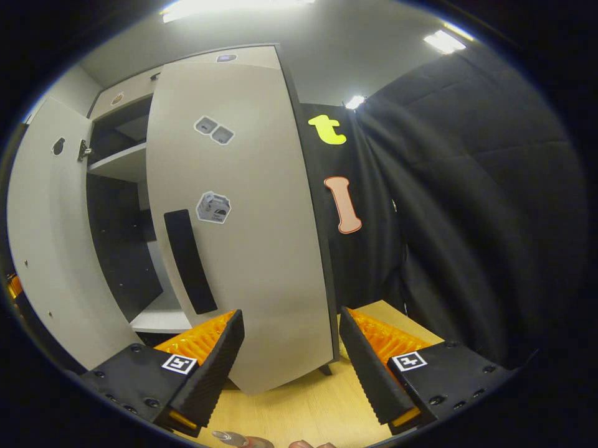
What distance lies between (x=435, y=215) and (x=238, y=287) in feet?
2.811

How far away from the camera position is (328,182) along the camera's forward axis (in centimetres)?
91.8

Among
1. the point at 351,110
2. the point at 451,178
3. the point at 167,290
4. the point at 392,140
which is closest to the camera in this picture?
the point at 167,290

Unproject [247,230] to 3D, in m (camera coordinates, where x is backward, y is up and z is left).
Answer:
(-0.309, -0.012, 0.082)

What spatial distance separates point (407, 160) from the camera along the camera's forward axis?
837 millimetres

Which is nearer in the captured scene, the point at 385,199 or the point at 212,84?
the point at 212,84

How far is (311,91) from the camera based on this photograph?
116.2 cm

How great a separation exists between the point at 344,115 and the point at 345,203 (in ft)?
2.389

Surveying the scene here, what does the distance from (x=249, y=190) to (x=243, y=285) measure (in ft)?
0.586

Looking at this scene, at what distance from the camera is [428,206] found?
77.5 cm

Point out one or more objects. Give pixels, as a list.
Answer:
- cabinet (124, 168)

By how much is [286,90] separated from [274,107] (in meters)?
0.061

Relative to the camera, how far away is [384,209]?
3.305 feet

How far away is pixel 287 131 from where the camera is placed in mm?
320

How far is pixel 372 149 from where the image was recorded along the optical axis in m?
1.053

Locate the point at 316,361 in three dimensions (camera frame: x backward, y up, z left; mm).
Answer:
(-371, -373, -48)

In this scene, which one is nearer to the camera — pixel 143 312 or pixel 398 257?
pixel 143 312

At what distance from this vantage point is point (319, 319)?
36.2 centimetres
